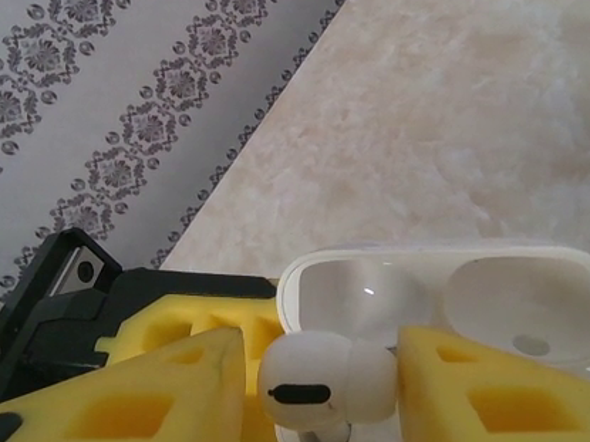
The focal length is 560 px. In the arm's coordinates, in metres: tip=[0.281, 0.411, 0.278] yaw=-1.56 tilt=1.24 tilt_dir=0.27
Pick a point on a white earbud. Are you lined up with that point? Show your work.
White earbud: at (334, 383)
Spot straight below the gripper: (322, 355)
Error right in the picture ≈ 0.007 m
Error up in the picture ≈ -0.007 m
Picture right, in the arm's axes = (cos(yaw), sin(yaw)) = (cos(-1.56), sin(-1.56)) = (0.011, -1.000)
Picture up, in the arm's axes = (-sin(yaw), cos(yaw)) = (1.000, 0.011)
Move = error right × picture right + error up × picture up = 0.007 × (0.011, -1.000) + (-0.007) × (1.000, 0.011) = (-0.007, -0.007) m
Target = tip + move = (0.281, 0.411) + (-0.007, -0.007) = (0.274, 0.404) m
Length of the move = √((-0.007)² + (-0.007)²) = 0.010 m
Lined up (within 0.02 m)? 0.010 < 0.02, so yes
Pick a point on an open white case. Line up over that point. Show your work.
Open white case: at (452, 302)
Spot straight below the gripper: (322, 355)
Error right in the picture ≈ 0.020 m
Error up in the picture ≈ 0.008 m
Picture right, in the arm's axes = (cos(yaw), sin(yaw)) = (cos(-1.56), sin(-1.56)) = (0.011, -1.000)
Picture up, in the arm's axes = (-sin(yaw), cos(yaw)) = (1.000, 0.011)
Move = error right × picture right + error up × picture up = 0.020 × (0.011, -1.000) + 0.008 × (1.000, 0.011) = (0.008, -0.020) m
Target = tip + move = (0.281, 0.411) + (0.008, -0.020) = (0.289, 0.391) m
Length of the move = √(0.008² + (-0.020)²) = 0.022 m
Lined up before moving (within 0.02 m)? 0.022 ≥ 0.02, so no
